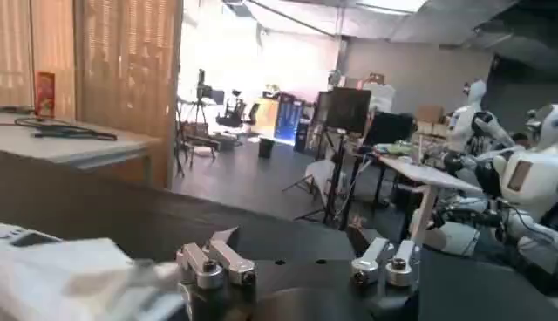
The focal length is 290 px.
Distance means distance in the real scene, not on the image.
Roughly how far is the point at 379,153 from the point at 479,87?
1.11 meters

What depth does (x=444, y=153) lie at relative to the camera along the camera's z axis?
8.593 ft

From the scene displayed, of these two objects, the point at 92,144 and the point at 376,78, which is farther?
the point at 376,78

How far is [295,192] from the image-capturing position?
360.3 centimetres

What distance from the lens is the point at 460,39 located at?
6.04 metres

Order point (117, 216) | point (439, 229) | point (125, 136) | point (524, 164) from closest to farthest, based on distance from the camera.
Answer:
1. point (117, 216)
2. point (125, 136)
3. point (524, 164)
4. point (439, 229)

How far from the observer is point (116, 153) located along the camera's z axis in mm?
1041

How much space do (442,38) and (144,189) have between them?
721.0 centimetres

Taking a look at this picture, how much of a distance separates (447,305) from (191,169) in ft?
11.86

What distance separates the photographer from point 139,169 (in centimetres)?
131.1

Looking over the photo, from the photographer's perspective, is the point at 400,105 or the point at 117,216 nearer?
the point at 117,216

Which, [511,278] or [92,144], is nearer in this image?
[511,278]

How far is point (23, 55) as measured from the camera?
1.54 meters

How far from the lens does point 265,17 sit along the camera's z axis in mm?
6571

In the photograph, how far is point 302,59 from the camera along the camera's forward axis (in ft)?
22.22

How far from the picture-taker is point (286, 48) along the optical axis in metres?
6.73

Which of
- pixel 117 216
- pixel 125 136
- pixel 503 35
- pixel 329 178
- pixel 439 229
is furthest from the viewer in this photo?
pixel 503 35

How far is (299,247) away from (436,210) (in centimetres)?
161.8

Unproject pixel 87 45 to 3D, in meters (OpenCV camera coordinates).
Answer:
(-0.975, -0.601, 1.430)

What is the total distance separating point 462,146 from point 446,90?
195.73 inches

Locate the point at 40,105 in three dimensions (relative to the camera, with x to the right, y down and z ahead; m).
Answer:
(-1.114, -0.276, 1.316)

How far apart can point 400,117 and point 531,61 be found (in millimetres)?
5146

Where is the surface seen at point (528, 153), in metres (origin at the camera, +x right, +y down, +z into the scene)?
(1.323, -0.064, 1.529)
